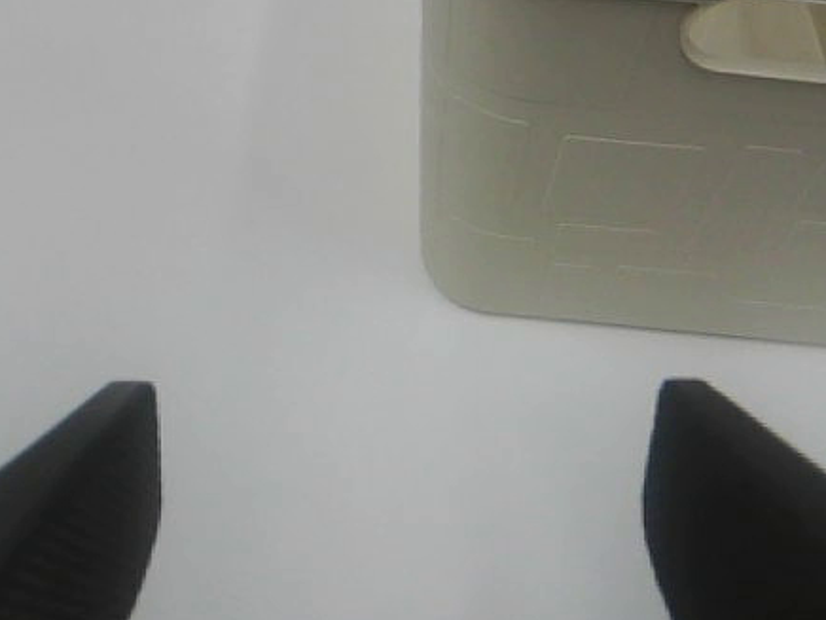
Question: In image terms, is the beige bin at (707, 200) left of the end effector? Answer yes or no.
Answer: no

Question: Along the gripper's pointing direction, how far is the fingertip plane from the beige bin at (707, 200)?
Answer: about 0.201 m

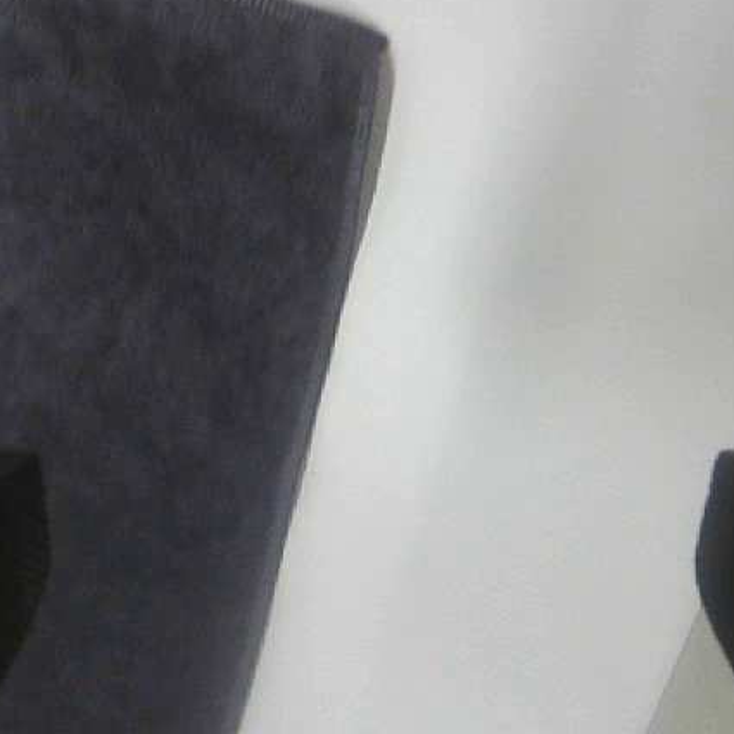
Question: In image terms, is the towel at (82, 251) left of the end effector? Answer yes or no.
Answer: yes

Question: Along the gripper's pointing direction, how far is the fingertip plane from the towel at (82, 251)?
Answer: about 0.173 m

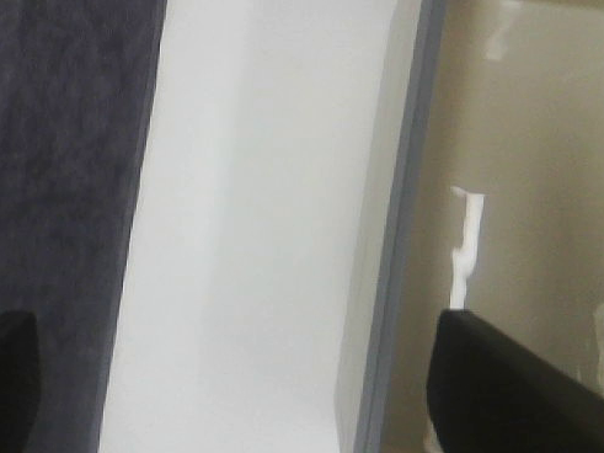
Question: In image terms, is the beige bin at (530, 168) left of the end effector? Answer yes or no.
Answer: no

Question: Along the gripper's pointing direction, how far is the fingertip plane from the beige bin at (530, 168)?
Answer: about 0.286 m

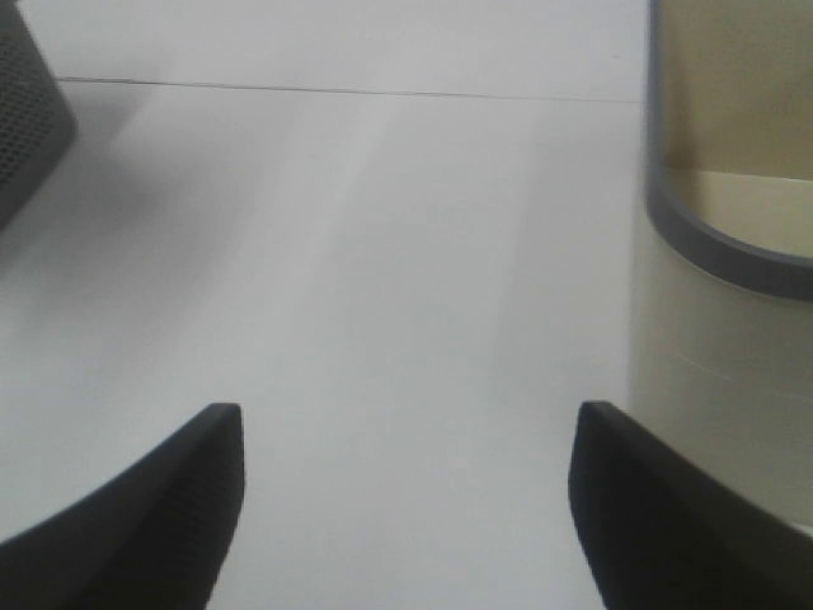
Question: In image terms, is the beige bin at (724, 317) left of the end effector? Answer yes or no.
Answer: no

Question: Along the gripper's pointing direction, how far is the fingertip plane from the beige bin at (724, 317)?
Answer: about 0.130 m

